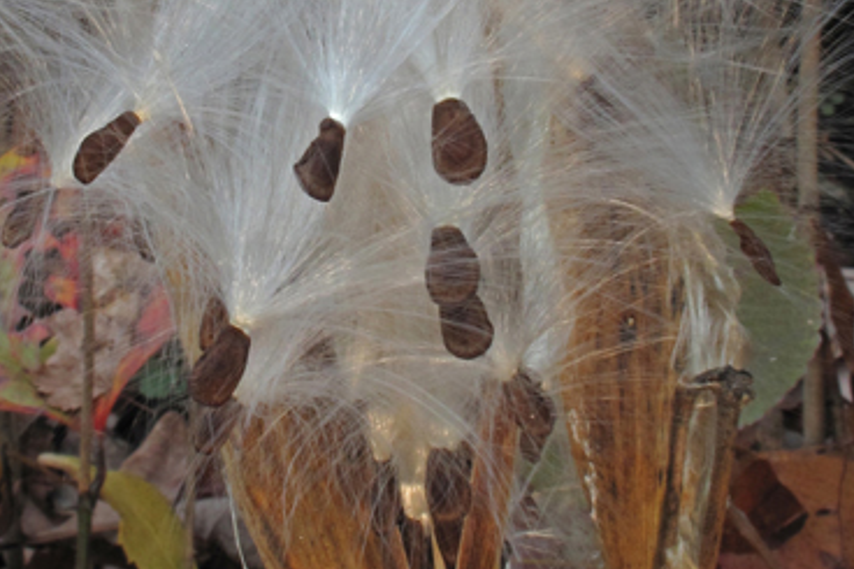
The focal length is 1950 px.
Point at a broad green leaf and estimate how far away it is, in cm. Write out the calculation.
Pixel: (776, 305)
Edges: (766, 191), (778, 400)
Span in the image = √((778 − 766)² + (400 − 191)²) = 209 px
True span ≈ 2.2 cm
Depth = focal length × true span ÷ span in the image = 1950 × 2.2 ÷ 209 = 20.5 cm
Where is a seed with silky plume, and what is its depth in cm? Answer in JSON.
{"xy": [530, 414], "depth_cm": 16.8}
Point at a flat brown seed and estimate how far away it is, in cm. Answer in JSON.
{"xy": [458, 142], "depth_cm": 15.7}
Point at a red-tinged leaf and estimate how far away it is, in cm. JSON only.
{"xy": [35, 300], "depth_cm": 22.6}
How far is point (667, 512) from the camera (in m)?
0.175
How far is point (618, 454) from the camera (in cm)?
17.6
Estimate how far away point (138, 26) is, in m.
0.181
